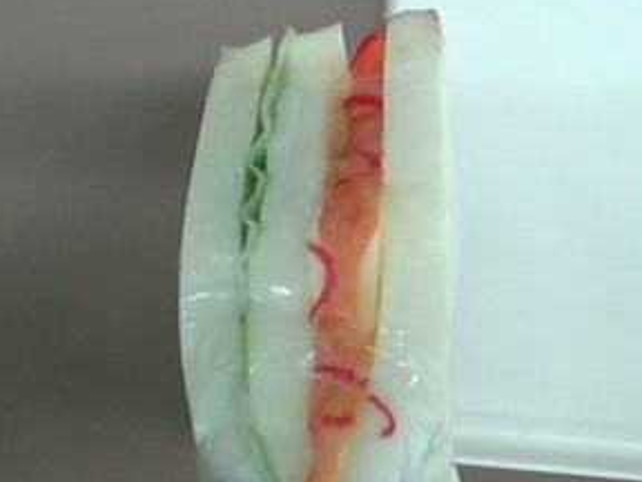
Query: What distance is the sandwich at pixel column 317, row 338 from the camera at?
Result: Approx. 13.5 cm.
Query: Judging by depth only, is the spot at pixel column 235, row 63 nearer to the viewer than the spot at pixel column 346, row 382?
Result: No.
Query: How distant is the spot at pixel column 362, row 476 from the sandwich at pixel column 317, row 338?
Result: Approx. 2.2 cm.
